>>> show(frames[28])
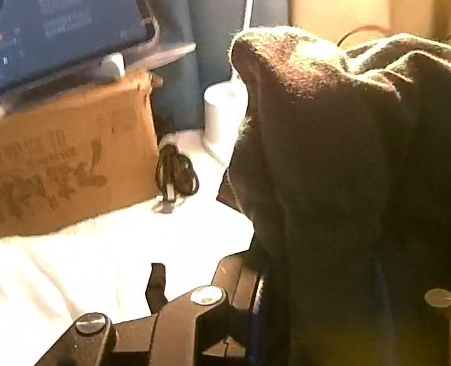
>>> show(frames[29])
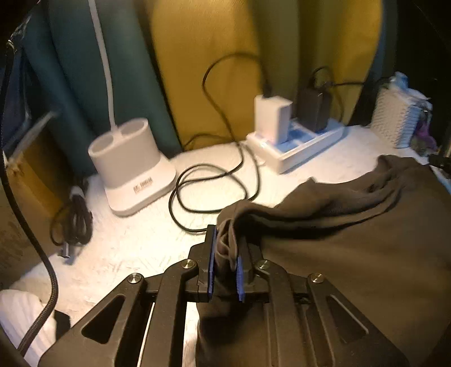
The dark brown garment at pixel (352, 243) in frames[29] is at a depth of 120 millimetres.
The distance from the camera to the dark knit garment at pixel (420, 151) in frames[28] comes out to 94 millimetres.
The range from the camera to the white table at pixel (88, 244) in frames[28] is 309 millimetres.
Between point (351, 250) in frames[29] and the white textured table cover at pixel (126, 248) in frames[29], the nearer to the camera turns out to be point (351, 250) in frames[29].
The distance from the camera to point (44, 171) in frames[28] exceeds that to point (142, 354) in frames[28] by 259 millimetres.
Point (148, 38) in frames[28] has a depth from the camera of 355 millimetres.
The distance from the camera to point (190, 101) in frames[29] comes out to 201 millimetres.
